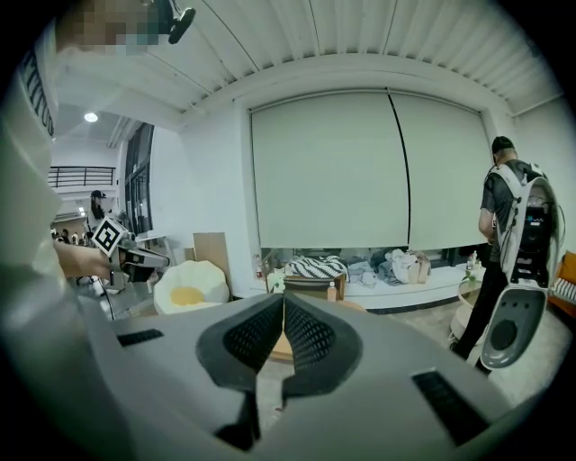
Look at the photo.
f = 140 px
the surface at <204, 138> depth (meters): 1.532
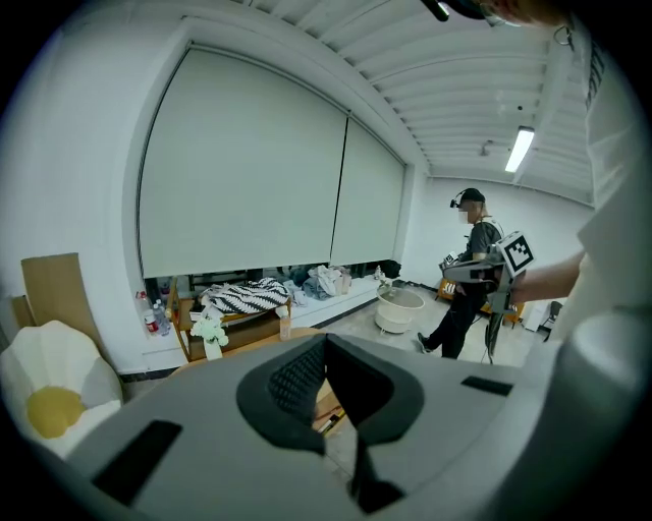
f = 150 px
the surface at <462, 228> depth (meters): 2.745
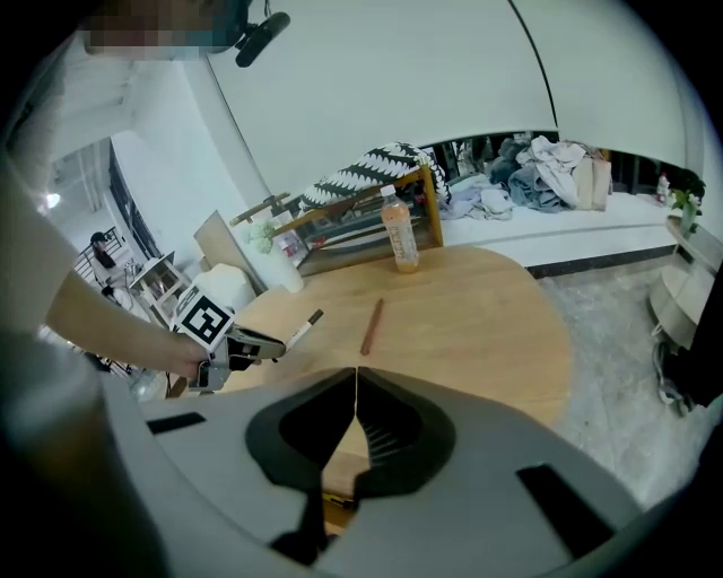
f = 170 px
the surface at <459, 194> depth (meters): 0.776
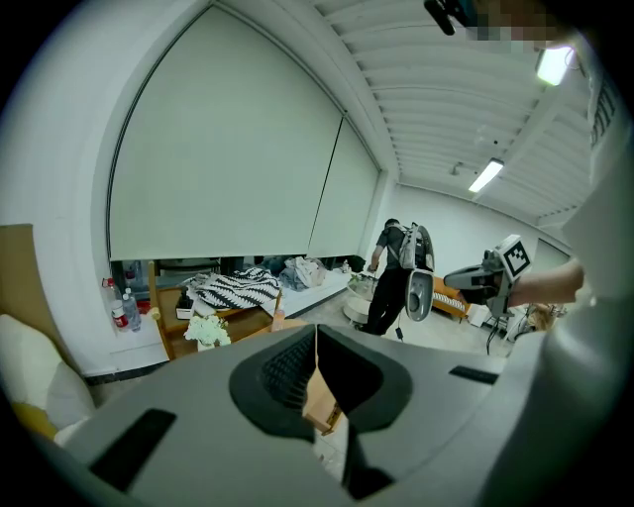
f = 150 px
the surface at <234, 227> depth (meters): 1.028
